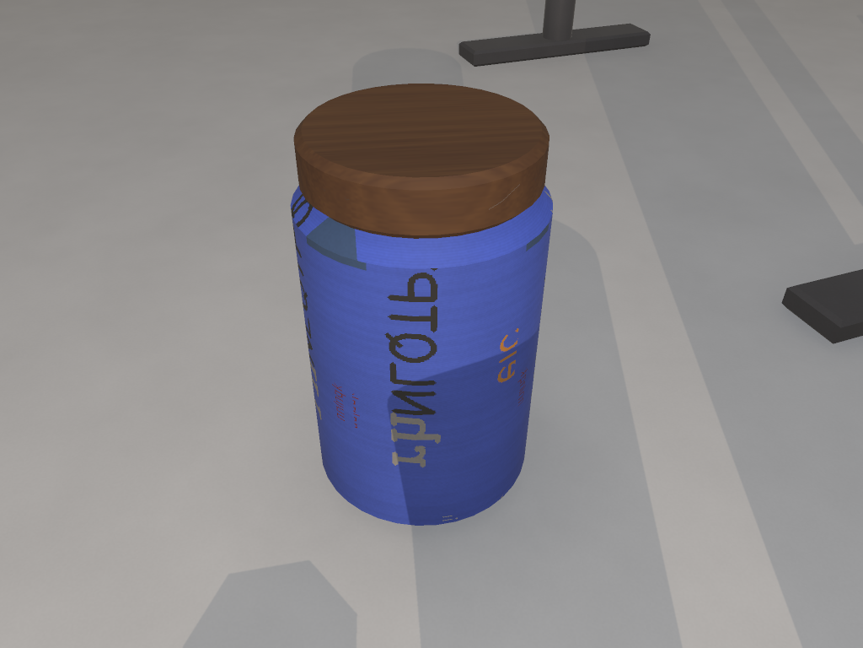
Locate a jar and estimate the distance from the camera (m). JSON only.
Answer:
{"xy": [422, 292], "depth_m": 0.169}

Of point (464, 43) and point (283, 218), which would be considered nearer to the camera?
point (283, 218)

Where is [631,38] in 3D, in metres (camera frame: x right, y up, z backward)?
(0.165, 0.236, -0.609)

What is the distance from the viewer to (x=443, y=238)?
167mm

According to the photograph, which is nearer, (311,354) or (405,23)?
(311,354)

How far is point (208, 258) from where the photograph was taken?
35.0cm

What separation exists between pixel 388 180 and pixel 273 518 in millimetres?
123

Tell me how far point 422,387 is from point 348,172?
0.190 feet

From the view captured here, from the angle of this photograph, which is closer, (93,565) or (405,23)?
(93,565)

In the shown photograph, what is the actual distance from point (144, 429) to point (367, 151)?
148mm

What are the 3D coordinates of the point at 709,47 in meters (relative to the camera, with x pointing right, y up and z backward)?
(0.233, 0.231, -0.617)

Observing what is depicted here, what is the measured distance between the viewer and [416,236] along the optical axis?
164 mm

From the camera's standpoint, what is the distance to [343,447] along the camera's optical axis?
0.212m

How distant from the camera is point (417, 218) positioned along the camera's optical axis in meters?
0.161

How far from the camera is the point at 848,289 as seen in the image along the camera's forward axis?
31.0 centimetres

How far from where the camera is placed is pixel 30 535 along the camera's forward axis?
0.224 m

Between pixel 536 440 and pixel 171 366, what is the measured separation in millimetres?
143

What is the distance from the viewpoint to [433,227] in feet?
0.532
